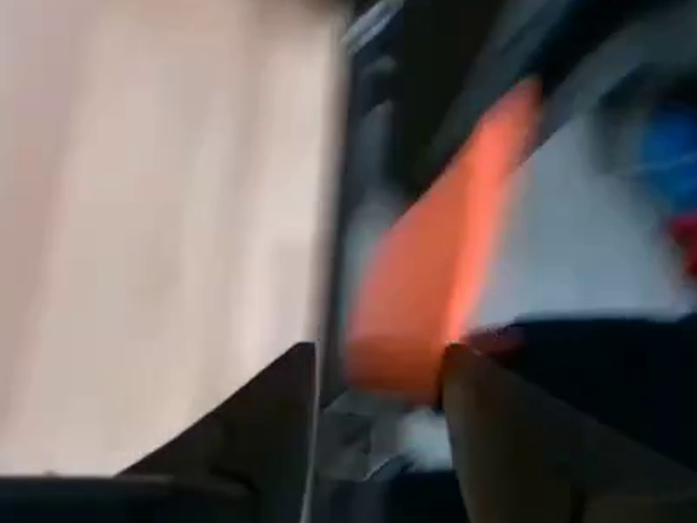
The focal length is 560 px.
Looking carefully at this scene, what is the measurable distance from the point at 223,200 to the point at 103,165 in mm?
78

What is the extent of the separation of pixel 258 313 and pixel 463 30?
0.27 meters

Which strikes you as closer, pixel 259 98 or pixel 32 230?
pixel 32 230

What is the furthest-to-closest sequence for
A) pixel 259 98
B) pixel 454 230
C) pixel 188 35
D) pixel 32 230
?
pixel 259 98, pixel 188 35, pixel 32 230, pixel 454 230

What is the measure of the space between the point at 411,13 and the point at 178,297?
0.23 metres

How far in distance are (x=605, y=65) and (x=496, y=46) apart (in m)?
0.03

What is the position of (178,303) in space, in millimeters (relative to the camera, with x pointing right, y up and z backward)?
(-96, -23, -311)

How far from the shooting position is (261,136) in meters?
0.38

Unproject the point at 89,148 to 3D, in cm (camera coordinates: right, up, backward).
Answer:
(-13.2, 5.8, -28.1)

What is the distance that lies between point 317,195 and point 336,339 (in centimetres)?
10.6

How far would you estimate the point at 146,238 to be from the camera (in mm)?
300

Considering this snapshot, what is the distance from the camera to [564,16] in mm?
118

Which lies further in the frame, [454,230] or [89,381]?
[89,381]

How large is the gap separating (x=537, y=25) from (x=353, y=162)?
1.115 feet

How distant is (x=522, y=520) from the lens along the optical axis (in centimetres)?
7.2

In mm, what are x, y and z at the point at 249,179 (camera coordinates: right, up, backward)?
(-65, 53, -363)

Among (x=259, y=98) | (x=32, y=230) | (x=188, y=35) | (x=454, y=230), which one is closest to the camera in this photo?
(x=454, y=230)

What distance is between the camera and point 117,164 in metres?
0.29

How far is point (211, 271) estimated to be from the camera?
331 mm

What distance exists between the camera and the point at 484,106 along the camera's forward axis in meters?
0.11

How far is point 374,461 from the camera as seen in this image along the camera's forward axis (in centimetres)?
34.9

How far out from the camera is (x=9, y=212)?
0.813ft

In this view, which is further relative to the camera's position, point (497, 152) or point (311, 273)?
point (311, 273)
